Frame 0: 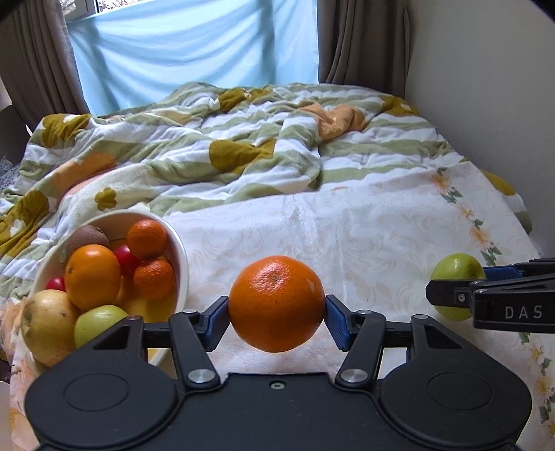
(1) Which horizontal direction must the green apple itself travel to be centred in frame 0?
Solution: right
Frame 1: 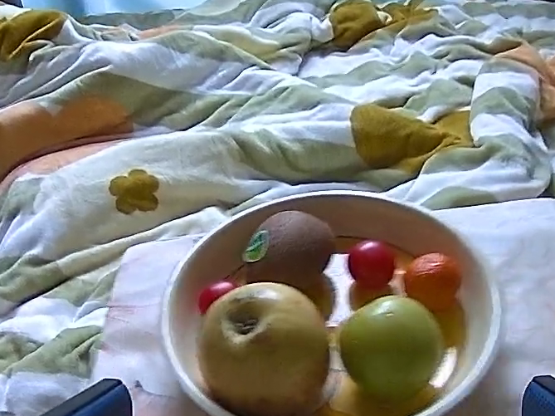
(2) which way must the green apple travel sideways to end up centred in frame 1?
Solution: left
